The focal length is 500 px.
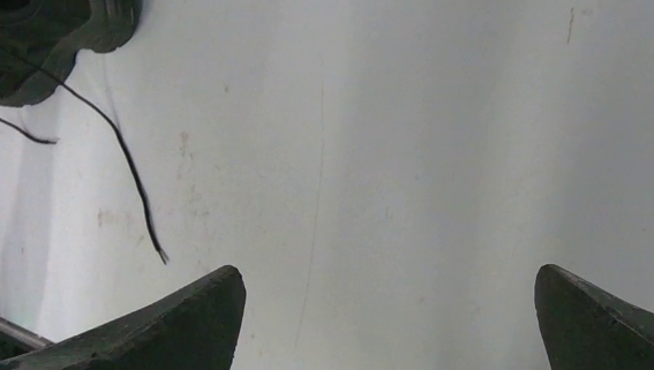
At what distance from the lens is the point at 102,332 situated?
0.329ft

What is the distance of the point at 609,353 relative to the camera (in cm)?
8.9

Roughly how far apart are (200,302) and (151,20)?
0.516 meters

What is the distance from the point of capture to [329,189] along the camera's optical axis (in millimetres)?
435

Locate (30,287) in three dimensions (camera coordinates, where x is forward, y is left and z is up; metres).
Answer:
(0.661, 0.368, -0.130)

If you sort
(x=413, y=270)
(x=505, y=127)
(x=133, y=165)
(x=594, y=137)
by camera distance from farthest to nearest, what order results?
1. (x=133, y=165)
2. (x=413, y=270)
3. (x=505, y=127)
4. (x=594, y=137)

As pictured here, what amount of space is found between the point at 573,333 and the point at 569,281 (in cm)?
1.2

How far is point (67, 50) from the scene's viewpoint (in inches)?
23.24

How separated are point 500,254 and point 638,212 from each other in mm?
98

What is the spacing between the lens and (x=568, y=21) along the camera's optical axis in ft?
1.111

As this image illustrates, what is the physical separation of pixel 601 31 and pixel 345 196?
0.756ft

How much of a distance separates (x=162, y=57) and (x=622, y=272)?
1.588 ft

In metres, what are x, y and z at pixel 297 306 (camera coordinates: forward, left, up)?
(0.446, 0.026, -0.109)

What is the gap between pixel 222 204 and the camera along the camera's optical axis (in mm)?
499

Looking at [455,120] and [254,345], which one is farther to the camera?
[254,345]

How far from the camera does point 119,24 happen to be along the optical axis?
1.831 feet

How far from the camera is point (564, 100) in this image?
33.6cm

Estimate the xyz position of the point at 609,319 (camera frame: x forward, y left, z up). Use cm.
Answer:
(8.9, -5.5, -2.6)

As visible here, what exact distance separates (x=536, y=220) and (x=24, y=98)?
609 mm

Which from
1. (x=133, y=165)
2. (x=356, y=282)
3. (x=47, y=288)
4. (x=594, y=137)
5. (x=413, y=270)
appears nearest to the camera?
(x=594, y=137)

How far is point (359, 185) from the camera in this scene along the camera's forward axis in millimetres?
420

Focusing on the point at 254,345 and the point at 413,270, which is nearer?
the point at 413,270
